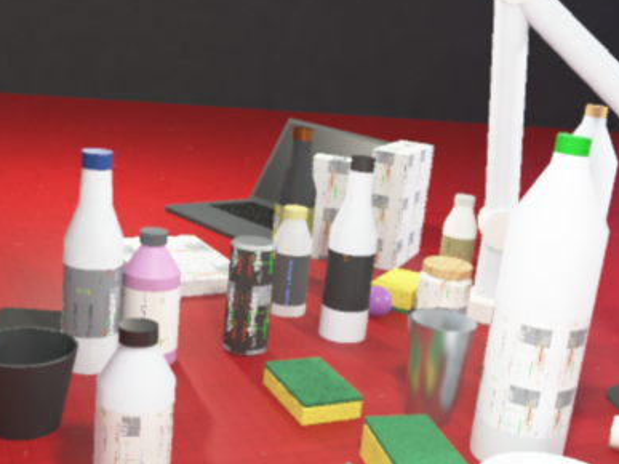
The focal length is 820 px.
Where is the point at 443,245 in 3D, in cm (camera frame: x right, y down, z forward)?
(20.9, 2.1, 127.1)

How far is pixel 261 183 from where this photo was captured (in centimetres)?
174.0

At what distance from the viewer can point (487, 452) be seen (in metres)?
0.761

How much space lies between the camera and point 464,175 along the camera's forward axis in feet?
8.049

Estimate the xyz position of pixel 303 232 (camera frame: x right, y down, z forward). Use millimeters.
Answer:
(-8, 1, 1084)

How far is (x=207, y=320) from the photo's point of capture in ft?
3.468

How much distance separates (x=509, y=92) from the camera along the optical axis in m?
1.086

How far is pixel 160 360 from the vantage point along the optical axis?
62.8 cm

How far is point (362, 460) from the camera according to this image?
750 millimetres

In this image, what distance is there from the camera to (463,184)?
228.3cm

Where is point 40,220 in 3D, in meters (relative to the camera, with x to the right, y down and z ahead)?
(-0.466, -0.020, 1.450)

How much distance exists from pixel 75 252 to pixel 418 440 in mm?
390

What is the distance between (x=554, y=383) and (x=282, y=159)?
107.9 cm

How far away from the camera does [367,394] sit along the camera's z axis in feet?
2.915

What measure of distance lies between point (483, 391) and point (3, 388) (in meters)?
0.427

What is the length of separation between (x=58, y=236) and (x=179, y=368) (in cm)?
55.0
